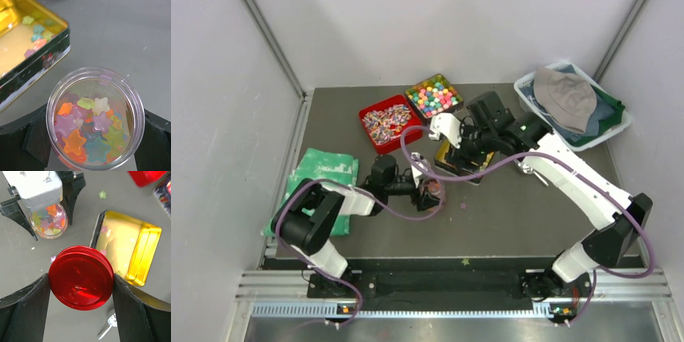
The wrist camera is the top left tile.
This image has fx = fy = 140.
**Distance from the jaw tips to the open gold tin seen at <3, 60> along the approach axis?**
About 9.9 cm

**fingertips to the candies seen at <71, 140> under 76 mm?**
Yes

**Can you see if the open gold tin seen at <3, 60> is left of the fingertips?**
Yes

